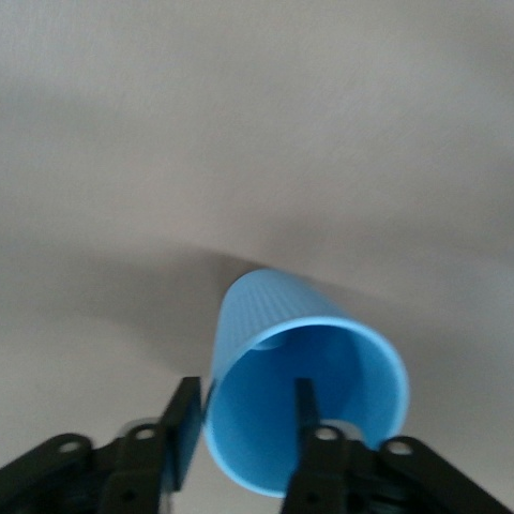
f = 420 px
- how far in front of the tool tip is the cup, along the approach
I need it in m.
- 0.019 meters.
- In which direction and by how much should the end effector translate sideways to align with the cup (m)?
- 0.052 meters to the right or so.
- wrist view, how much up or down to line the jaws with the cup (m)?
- Nudge it 0.011 meters up.
